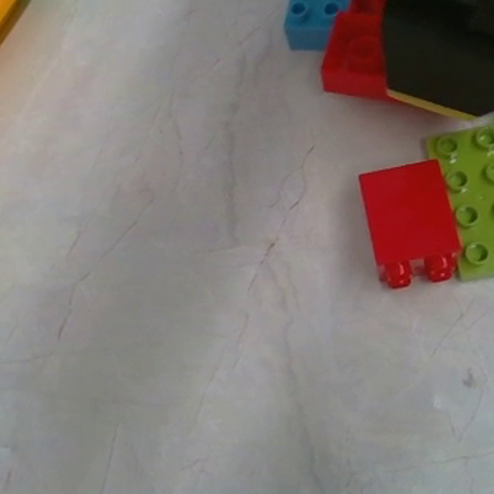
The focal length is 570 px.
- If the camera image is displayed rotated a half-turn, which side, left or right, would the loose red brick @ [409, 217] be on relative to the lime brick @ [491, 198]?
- Right
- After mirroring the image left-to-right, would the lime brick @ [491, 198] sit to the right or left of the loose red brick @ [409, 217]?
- Left
